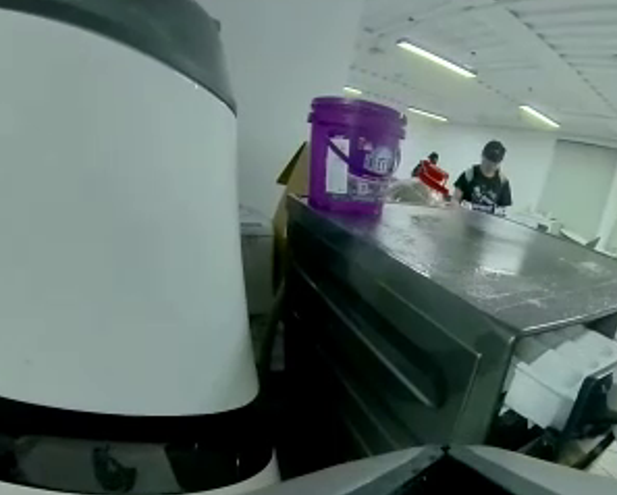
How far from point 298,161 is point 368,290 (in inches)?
39.62

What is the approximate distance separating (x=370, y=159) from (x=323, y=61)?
129.8 cm

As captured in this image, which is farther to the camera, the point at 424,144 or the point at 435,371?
the point at 424,144

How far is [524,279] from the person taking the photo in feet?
0.881

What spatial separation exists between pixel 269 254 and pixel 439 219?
68.3 cm

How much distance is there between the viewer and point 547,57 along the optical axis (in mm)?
2629

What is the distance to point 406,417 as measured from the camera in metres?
0.279

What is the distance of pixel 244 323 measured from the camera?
0.322 m

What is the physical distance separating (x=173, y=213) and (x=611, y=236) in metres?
5.989

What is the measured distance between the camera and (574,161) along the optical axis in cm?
402.3

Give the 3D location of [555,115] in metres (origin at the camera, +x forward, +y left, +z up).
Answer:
(3.906, -3.709, 2.370)

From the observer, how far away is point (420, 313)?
0.257 metres

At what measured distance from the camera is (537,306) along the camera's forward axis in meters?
0.202

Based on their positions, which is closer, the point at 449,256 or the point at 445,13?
the point at 449,256

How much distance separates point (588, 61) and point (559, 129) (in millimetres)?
2203

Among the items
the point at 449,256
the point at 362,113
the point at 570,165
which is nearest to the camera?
the point at 449,256

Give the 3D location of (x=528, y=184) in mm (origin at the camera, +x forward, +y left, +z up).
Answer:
(4365, -3521, 1216)

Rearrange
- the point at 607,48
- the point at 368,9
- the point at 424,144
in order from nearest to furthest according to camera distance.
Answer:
the point at 607,48 < the point at 368,9 < the point at 424,144

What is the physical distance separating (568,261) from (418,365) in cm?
33.9

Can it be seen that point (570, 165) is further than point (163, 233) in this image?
Yes

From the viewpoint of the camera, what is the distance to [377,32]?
146.06 inches

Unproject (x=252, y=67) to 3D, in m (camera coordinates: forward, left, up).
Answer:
(1.386, 0.281, 0.768)

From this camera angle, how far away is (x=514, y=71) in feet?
11.085
